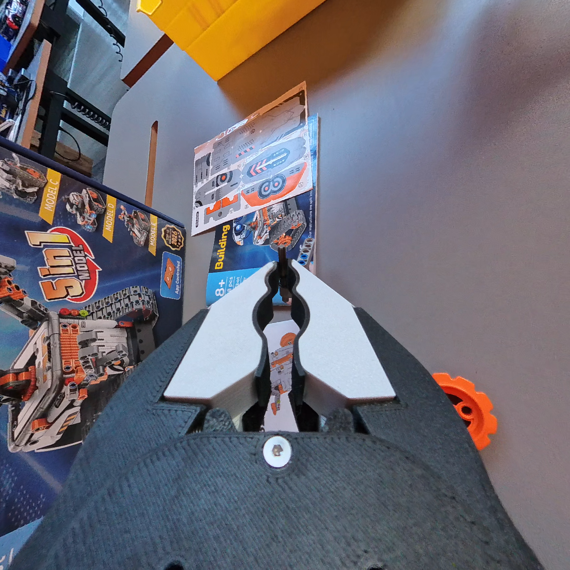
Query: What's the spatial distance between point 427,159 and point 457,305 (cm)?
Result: Close to 10.8 centimeters.
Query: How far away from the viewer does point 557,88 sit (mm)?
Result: 145 millimeters or so.
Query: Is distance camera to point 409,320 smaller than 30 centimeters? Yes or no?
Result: yes
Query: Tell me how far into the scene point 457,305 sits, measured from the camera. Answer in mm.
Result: Point 457,305 sits about 150 millimeters away.
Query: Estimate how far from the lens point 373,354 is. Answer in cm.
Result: Maybe 7.6 centimeters.
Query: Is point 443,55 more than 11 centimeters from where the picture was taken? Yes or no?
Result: yes
